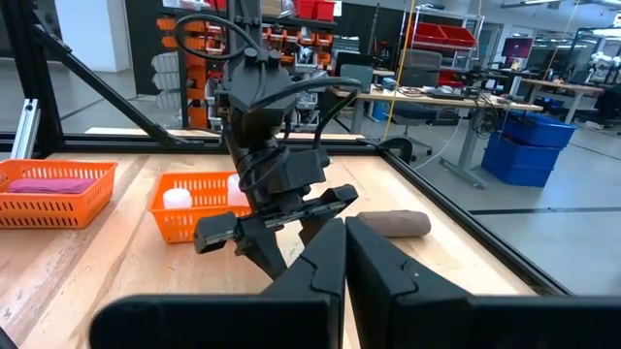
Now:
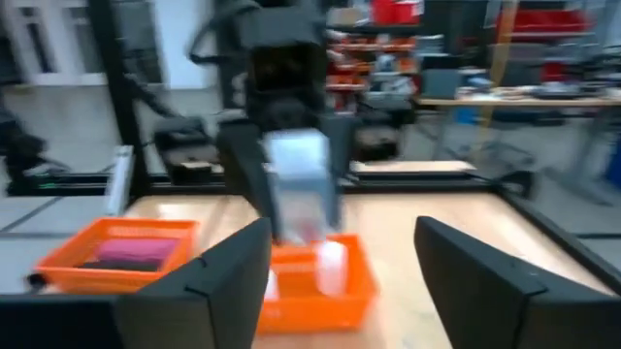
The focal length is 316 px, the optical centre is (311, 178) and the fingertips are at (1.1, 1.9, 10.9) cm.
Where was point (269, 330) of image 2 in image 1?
[181, 236]
